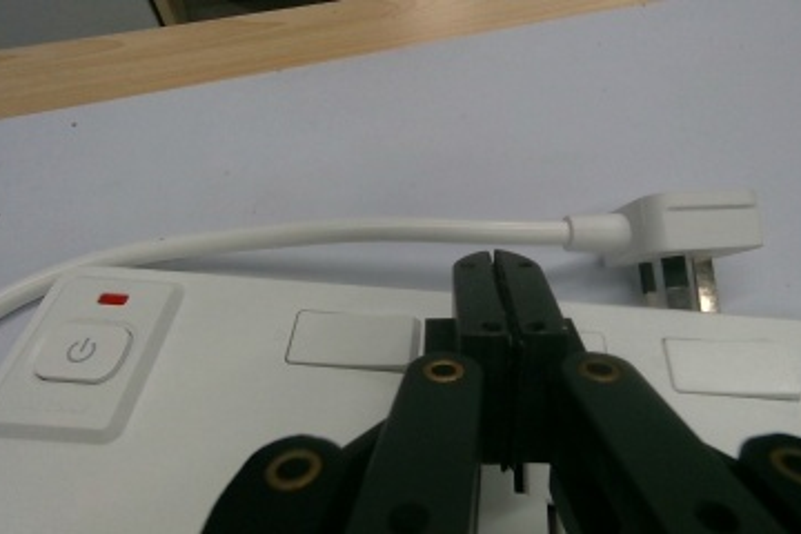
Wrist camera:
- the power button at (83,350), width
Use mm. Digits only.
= 19
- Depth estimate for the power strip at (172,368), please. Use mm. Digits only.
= 106
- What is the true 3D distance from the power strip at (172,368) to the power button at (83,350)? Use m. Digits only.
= 0.019
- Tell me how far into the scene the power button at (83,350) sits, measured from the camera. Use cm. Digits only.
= 10.4
